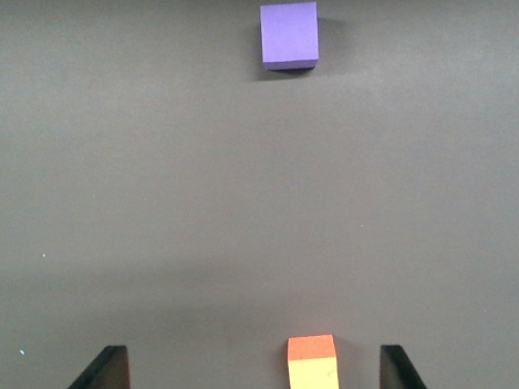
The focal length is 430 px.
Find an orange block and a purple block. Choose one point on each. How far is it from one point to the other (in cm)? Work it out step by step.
Orange block: pixel (313, 371), depth ≈ 53.5 cm
Purple block: pixel (287, 34), depth ≈ 46.7 cm
Difference in the image plane ≈ 39.6 cm
Depth difference = 53.5 - 46.7 = 6.8 cm
Distance = √(difference in the image plane² + depth difference²) = √(39.6² + 6.8²) = 40.2 cm
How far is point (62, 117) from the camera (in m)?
0.547
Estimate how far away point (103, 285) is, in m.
0.585
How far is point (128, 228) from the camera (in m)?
0.569
